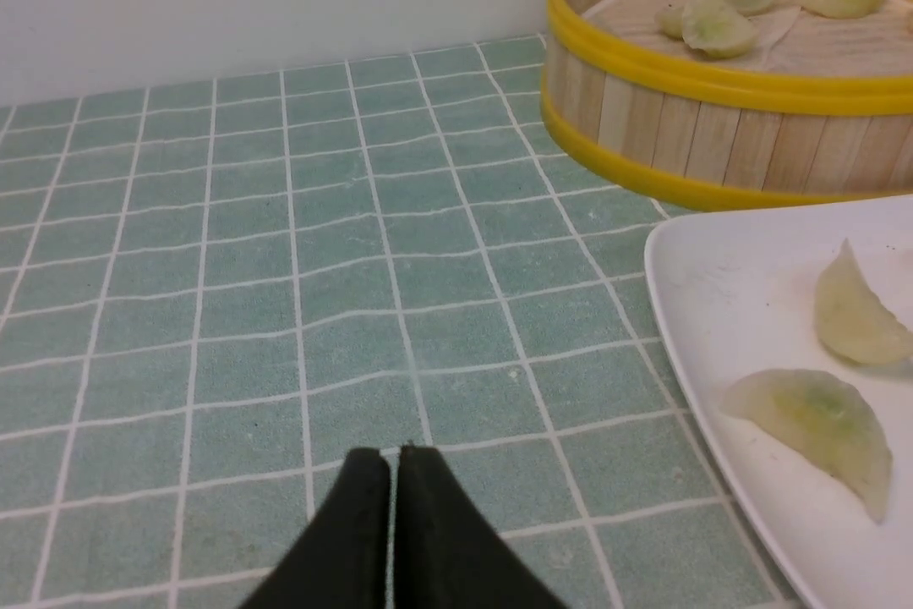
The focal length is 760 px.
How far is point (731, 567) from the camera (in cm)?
24.5
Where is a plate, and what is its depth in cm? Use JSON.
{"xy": [738, 263], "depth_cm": 33.9}
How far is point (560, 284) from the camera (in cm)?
35.5
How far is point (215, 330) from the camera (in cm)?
35.0
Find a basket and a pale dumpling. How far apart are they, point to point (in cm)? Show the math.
Basket: pixel (719, 138), depth ≈ 35.9 cm
Pale dumpling: pixel (809, 408), depth ≈ 26.3 cm
Gap across the image ≈ 11.6 cm
Depth gap = 35.9 - 26.3 = 9.6 cm
Total distance = √(gap across the image² + depth gap²) = √(11.6² + 9.6²) = 15.1 cm
